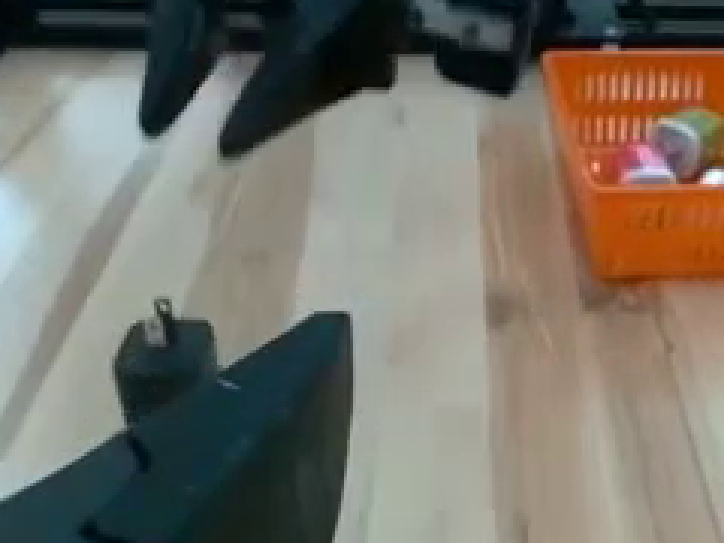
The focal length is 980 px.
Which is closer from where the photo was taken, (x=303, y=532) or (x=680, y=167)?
(x=303, y=532)

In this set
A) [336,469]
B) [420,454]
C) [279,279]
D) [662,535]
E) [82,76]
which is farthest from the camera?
[82,76]

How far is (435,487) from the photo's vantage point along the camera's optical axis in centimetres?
35.6

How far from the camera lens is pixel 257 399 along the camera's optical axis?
0.085 meters

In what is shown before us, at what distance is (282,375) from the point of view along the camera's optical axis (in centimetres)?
9.0

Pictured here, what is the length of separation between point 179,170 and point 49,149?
81 mm

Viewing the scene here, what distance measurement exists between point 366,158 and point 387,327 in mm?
152

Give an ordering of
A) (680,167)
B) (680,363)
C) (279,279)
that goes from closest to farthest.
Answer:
(680,363)
(279,279)
(680,167)

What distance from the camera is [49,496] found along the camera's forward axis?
0.230ft

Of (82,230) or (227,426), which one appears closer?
(227,426)

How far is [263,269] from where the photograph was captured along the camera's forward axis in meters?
0.471

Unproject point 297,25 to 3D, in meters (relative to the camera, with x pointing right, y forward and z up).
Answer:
(-0.020, 0.315, 0.079)

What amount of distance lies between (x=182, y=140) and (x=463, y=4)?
10.99 inches

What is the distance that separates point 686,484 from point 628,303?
10.8 cm

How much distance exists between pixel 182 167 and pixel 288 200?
7.3 centimetres

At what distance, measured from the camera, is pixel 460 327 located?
43.0cm

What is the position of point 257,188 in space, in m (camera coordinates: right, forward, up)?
(-0.054, 0.532, 0.045)

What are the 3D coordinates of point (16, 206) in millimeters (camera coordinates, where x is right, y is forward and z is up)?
(-174, 526, 34)

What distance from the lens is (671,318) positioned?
1.397 ft

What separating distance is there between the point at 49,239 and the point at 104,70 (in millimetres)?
203

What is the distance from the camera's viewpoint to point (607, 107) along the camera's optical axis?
0.543m

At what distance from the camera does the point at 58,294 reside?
0.462 meters

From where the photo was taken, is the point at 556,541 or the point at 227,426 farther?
the point at 556,541
